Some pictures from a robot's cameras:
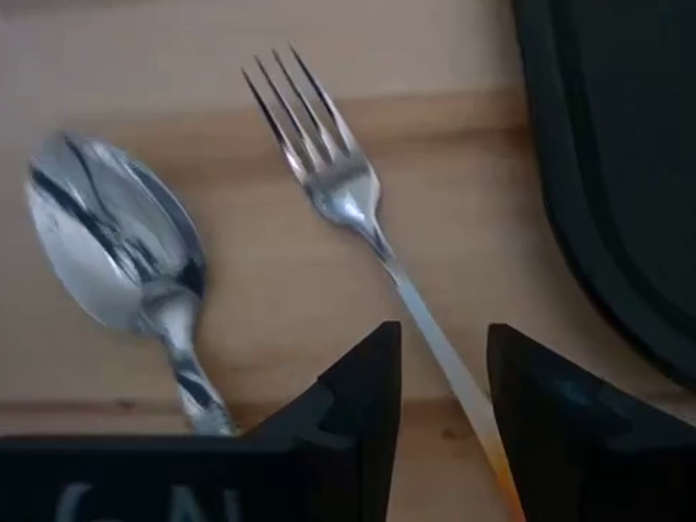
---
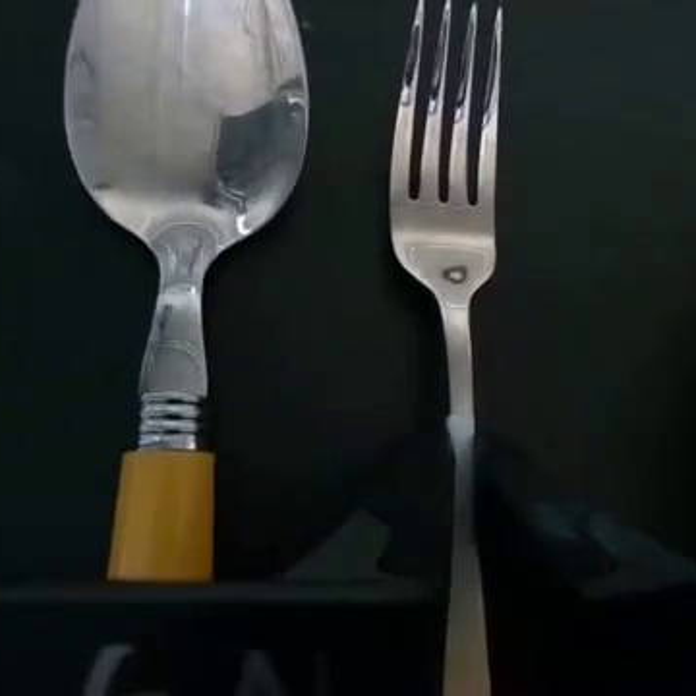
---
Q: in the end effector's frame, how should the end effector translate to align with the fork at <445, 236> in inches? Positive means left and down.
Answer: +0.1, -1.4
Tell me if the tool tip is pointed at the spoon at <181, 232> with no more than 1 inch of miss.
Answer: no
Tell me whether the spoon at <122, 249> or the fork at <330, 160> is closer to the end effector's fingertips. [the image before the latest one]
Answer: fork
